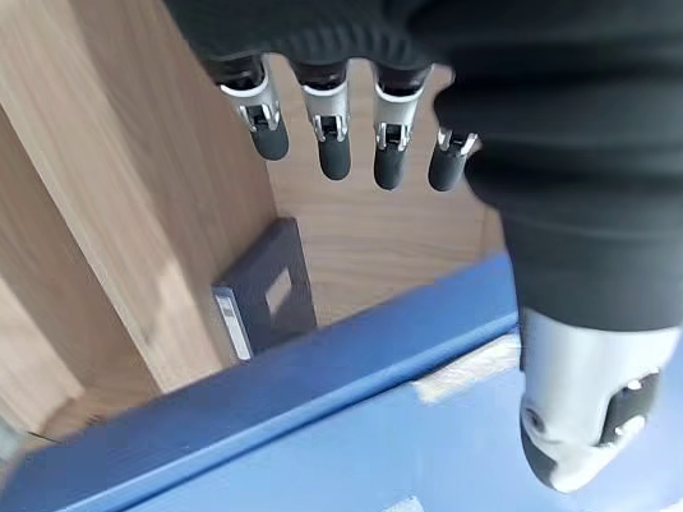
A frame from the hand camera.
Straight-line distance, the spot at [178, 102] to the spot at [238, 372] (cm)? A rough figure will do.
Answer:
44 centimeters
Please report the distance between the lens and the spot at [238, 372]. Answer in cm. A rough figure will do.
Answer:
14 centimeters
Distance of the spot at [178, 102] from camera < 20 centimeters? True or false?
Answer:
false
